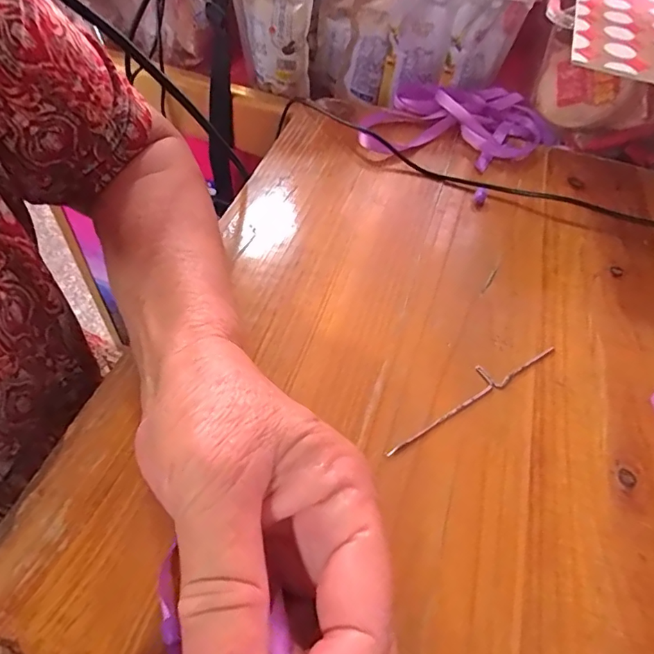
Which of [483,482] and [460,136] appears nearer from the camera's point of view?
[483,482]

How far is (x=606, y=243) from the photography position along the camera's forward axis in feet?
1.160

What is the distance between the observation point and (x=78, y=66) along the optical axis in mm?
241

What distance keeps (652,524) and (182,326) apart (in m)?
0.234

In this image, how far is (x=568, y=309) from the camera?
31.4 cm

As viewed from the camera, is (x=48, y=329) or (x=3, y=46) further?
(x=48, y=329)

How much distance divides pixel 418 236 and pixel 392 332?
0.298 feet

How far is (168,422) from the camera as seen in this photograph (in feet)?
0.493

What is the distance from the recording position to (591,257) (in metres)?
0.347

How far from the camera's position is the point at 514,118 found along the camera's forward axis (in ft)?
1.439

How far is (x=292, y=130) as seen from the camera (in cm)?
42.2

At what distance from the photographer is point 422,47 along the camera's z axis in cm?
45.0

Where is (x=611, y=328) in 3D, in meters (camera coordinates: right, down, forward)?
(0.178, 0.001, 0.308)

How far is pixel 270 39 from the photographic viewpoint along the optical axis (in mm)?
479

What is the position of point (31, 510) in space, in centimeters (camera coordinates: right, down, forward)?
(-13.4, 8.3, 22.4)

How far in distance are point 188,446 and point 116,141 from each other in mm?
206

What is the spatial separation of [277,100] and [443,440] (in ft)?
1.303

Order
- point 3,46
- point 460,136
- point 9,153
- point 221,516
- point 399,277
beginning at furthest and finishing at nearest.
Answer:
point 460,136 > point 399,277 > point 9,153 > point 3,46 > point 221,516

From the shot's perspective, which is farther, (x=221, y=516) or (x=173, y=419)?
(x=173, y=419)

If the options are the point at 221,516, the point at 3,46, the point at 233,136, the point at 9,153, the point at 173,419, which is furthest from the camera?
the point at 233,136

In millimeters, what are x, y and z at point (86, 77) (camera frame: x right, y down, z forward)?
(-125, -129, 246)

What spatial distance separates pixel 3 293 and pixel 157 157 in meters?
0.112

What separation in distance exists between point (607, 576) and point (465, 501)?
6.5 cm
